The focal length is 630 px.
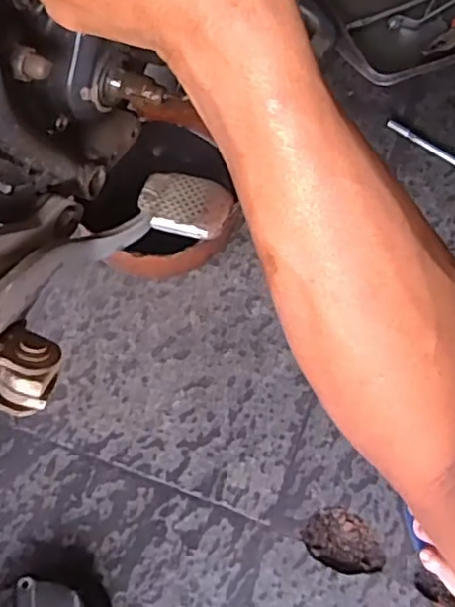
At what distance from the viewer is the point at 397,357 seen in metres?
0.260

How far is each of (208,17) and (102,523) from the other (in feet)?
1.720

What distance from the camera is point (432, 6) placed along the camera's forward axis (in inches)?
29.13

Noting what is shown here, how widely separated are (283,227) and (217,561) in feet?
1.468

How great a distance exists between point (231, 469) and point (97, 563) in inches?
5.53

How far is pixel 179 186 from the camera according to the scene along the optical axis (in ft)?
1.288

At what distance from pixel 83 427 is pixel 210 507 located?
14.3 cm

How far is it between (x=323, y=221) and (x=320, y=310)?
3.8cm

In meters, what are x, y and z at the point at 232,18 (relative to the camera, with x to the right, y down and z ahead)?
(0.002, -0.102, 0.213)

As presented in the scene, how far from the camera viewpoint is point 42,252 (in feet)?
1.048

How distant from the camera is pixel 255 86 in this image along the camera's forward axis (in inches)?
8.78

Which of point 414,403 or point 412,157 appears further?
point 412,157

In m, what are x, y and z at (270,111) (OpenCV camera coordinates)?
(0.016, -0.071, 0.225)

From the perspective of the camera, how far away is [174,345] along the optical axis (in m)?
0.671

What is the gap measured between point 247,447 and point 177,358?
11.1 centimetres

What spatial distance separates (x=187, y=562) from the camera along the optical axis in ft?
2.026

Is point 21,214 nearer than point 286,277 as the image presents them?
No

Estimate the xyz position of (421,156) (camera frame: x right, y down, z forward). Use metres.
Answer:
(0.228, -0.171, 0.704)

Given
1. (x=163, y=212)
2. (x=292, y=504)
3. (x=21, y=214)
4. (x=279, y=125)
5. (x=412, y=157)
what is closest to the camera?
(x=279, y=125)

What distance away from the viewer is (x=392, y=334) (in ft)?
0.842

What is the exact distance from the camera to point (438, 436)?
0.877 feet

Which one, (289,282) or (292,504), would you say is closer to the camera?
(289,282)

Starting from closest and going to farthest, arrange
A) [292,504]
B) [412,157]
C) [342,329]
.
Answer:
1. [342,329]
2. [292,504]
3. [412,157]
